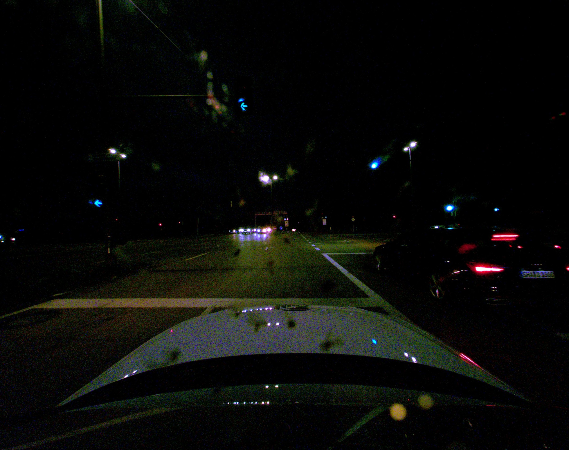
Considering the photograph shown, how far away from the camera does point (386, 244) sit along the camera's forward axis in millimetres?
6114

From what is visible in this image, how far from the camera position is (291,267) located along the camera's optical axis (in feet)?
26.0

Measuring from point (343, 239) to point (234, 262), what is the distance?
16.7 metres

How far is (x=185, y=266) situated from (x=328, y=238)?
20331 mm

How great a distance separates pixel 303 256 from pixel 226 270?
176 inches

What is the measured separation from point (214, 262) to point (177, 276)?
8.35 ft

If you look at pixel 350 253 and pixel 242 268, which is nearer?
pixel 242 268

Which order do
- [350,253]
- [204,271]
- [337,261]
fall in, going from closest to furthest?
[204,271] → [337,261] → [350,253]

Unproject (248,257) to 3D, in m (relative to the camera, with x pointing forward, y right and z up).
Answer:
(10.80, -2.05, -1.70)

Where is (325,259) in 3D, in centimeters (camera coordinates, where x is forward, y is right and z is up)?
(975, 169, -162)

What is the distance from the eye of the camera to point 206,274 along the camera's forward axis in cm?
711

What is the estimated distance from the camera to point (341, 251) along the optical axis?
12796 millimetres

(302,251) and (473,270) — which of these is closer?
(473,270)

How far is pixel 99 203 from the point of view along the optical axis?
7.23 m

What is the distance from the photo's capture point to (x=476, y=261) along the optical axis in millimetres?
3420

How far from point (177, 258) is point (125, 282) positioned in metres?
4.64

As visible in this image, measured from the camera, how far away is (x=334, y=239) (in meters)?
24.0

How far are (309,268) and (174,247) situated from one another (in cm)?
1484

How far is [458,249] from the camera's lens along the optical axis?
3.80 m

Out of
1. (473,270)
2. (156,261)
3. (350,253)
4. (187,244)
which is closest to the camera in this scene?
(473,270)

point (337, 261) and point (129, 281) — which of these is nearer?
point (129, 281)

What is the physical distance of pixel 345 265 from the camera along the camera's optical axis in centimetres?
820

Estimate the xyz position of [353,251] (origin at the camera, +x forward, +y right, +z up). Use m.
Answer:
(12.26, 3.75, -1.59)
